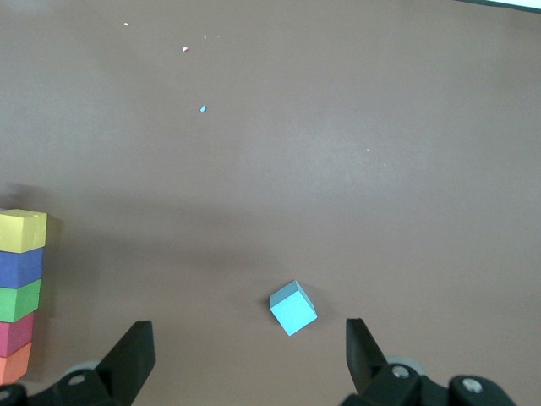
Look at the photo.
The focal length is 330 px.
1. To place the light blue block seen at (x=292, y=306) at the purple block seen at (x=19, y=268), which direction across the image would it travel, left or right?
left
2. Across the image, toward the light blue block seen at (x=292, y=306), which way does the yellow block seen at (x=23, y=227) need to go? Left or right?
right
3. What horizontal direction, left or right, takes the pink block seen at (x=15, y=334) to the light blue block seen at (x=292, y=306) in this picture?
right
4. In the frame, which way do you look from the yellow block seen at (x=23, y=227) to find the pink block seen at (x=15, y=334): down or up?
down
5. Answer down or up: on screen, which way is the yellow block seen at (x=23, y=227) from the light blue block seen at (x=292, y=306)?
up
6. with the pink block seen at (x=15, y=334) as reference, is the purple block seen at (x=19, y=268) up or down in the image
up
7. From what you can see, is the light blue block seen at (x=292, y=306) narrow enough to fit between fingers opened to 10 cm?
yep
